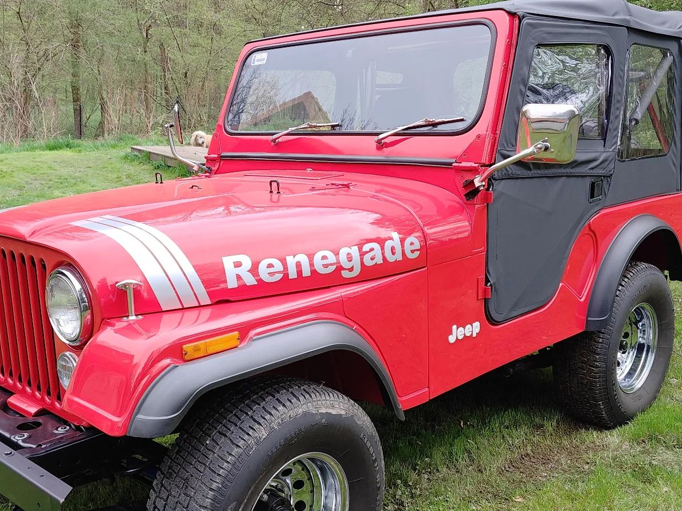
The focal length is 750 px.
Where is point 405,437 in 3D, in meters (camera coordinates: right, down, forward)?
(0.34, 0.97, 3.94)

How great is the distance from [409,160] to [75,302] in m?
1.55

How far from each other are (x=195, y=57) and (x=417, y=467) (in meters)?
19.6

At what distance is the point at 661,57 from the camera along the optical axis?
435 centimetres

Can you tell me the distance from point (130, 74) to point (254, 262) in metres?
21.3

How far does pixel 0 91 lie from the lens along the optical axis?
1737 cm

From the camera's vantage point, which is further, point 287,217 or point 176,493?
point 287,217

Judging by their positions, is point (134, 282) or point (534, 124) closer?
point (134, 282)

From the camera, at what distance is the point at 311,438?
2342 mm

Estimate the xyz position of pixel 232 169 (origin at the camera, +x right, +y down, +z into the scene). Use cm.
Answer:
(-56, -44, 391)

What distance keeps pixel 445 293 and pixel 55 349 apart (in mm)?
1448

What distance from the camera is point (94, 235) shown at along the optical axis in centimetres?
231

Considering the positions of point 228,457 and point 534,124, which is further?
point 534,124

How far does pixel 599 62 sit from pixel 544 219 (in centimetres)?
91

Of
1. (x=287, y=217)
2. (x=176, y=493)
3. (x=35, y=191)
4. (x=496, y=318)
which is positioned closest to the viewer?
(x=176, y=493)

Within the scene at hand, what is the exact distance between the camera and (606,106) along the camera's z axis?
3845mm

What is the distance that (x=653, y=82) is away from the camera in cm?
426

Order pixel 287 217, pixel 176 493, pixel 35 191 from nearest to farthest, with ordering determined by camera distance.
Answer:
pixel 176 493
pixel 287 217
pixel 35 191

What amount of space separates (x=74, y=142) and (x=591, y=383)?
43.3 ft

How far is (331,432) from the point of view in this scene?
2.40 m

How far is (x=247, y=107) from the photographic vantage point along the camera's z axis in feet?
13.1

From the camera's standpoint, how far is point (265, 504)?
2.42 m

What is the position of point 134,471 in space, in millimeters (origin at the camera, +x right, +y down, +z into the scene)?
(-720, 752, 2535)
